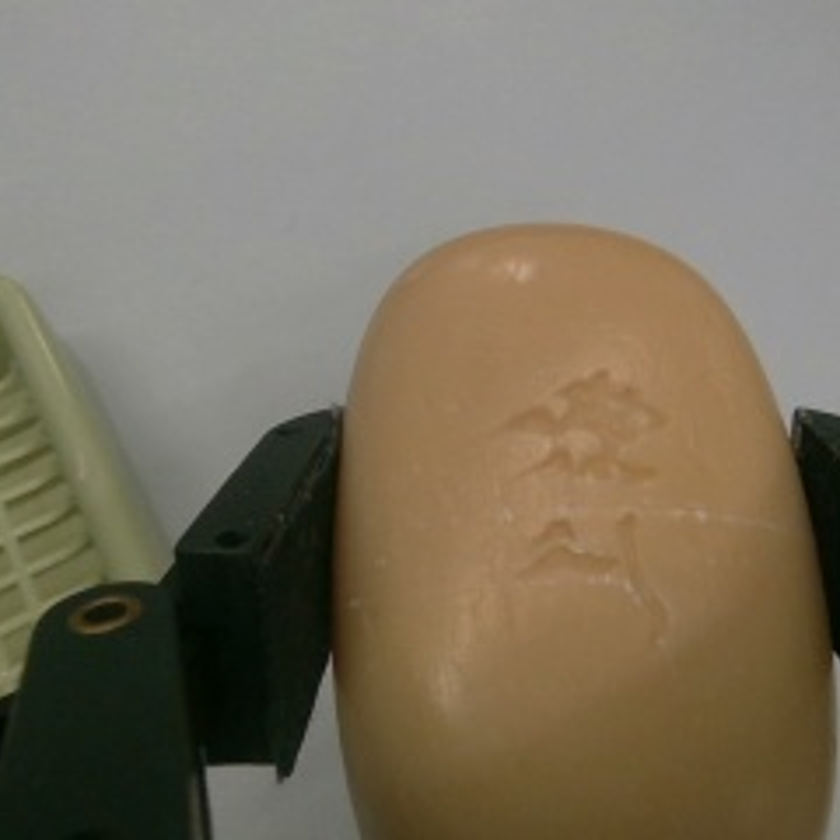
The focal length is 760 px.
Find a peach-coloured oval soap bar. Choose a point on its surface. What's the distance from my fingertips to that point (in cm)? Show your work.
Where the fingertips would meet: at (555, 470), depth ~ 11.4 cm
Peach-coloured oval soap bar: at (586, 638), depth ~ 7.1 cm
Forward = object depth - fingertip depth = 7.1 - 11.4 = -4.3 cm
Right of the fingertips ~ -0.1 cm
Down from the fingertips ~ 1.3 cm
Straight-line distance = sqrt(forward**2 + right**2 + down**2) = sqrt((-4.3)**2 + (-0.1)**2 + 1.3**2) = 4.5 cm
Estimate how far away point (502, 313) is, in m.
0.089
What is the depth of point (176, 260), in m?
0.222
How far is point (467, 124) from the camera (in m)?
0.262
